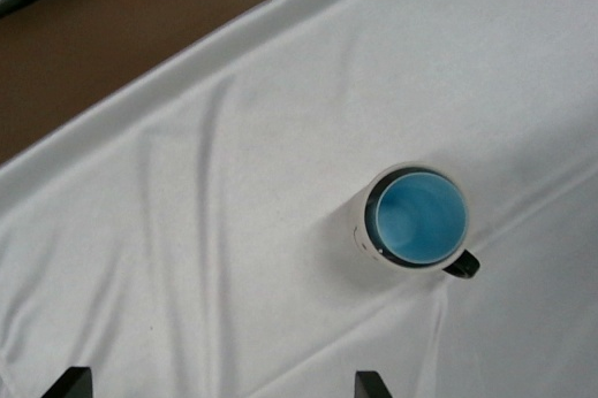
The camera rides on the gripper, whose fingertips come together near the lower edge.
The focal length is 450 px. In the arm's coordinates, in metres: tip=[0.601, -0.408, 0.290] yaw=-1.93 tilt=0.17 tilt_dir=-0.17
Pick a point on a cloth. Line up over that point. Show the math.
Cloth: at (163, 246)
Going straight down, the gripper lands at: (253, 306)
Offset right in the image ≈ -0.092 m
Offset up in the image ≈ 0.064 m
Image right, in the arm's axes = (cos(yaw), sin(yaw)) = (cos(-1.93), sin(-1.93)) = (-0.352, -0.936)
Image up, in the arm's axes = (-sin(yaw), cos(yaw)) = (0.936, -0.352)
Move = offset right × image right + offset up × image up = -0.092 × (-0.352, -0.936) + 0.064 × (0.936, -0.352) = (0.092, 0.064) m
Goal = tip + move = (0.601, -0.408) + (0.092, 0.064) = (0.693, -0.344) m
Distance to move = √(0.092² + 0.064²) = 0.112 m
Lined up already (within 0.02 m)? 0.112 ≥ 0.02, so no
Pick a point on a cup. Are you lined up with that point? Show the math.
Cup: at (411, 214)
Going straight down, the gripper lands at: (253, 306)
Offset right in the image ≈ 0.150 m
Offset up in the image ≈ 0.086 m
Image right, in the arm's axes = (cos(yaw), sin(yaw)) = (cos(-1.93), sin(-1.93)) = (-0.352, -0.936)
Image up, in the arm's axes = (-sin(yaw), cos(yaw)) = (0.936, -0.352)
Move = offset right × image right + offset up × image up = 0.150 × (-0.352, -0.936) + 0.086 × (0.936, -0.352) = (0.028, -0.171) m
Goal = tip + move = (0.601, -0.408) + (0.028, -0.171) = (0.629, -0.579) m
Distance to move = √(0.028² + (-0.171)²) = 0.173 m
Lined up (within 0.02 m)? 0.173 ≥ 0.02, so no
